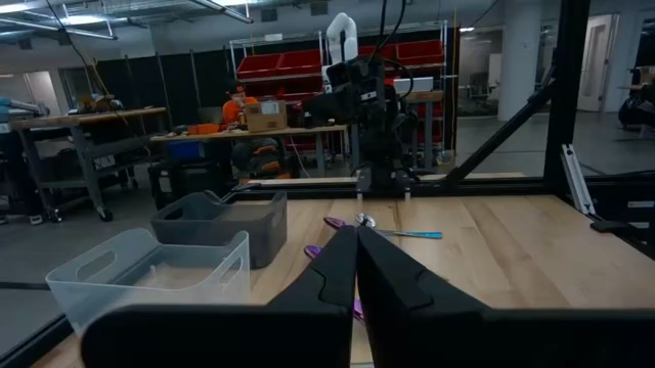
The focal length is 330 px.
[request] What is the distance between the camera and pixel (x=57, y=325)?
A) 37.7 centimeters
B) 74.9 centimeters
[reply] A
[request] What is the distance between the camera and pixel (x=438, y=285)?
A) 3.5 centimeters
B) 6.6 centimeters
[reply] B
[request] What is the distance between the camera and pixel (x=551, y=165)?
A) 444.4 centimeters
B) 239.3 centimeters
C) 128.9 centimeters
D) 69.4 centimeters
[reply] D
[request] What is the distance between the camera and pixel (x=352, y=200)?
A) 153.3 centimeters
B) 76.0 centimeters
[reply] B
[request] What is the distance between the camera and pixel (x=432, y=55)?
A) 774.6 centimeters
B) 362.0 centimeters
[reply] B
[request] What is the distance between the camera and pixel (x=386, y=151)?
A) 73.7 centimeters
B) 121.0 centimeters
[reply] A
